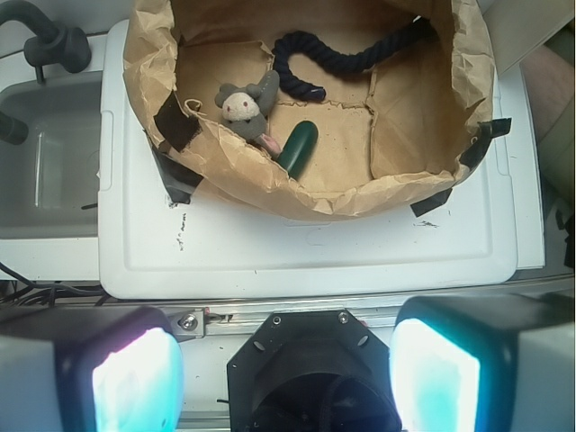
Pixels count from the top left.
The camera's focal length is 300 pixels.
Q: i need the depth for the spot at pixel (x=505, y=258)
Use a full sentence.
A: The distance between the lens and the spot at pixel (x=505, y=258) is 27.9 centimeters.
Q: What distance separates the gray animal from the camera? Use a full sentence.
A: The distance from the camera to the gray animal comes out to 24.8 centimeters.
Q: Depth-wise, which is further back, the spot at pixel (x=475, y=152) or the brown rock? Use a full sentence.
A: I don't see any brown rock in this image.
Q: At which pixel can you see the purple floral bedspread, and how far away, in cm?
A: This image doesn't seem to have a purple floral bedspread in it.
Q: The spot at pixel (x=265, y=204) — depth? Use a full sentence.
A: The spot at pixel (x=265, y=204) sits 18.9 centimeters from the camera.
